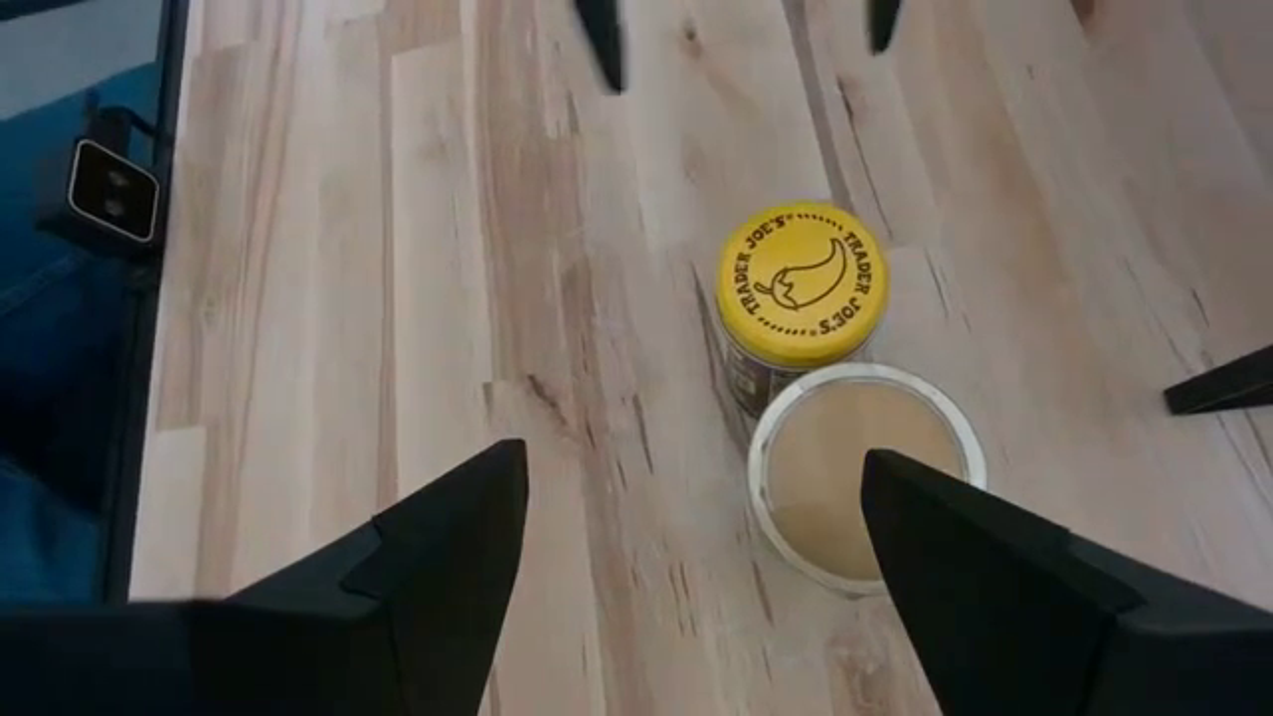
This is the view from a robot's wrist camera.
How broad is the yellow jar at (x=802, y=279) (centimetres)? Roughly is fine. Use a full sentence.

A gripper closing on the yellow jar at (x=802, y=279) needs an opening of about 5cm.

